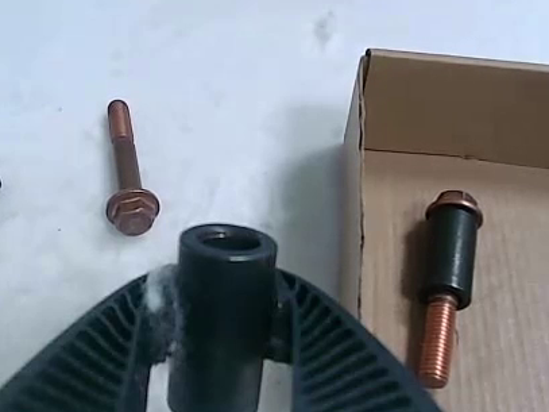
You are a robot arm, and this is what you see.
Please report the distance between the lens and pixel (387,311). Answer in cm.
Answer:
The depth is 21.9 cm.
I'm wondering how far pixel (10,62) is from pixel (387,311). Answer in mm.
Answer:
About 229 mm.
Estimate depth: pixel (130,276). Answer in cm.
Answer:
Roughly 23.1 cm from the viewpoint.
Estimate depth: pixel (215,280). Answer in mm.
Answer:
It's roughly 117 mm from the lens.
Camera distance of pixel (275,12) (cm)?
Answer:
Roughly 35.3 cm from the viewpoint.
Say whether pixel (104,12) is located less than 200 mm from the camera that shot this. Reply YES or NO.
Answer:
NO
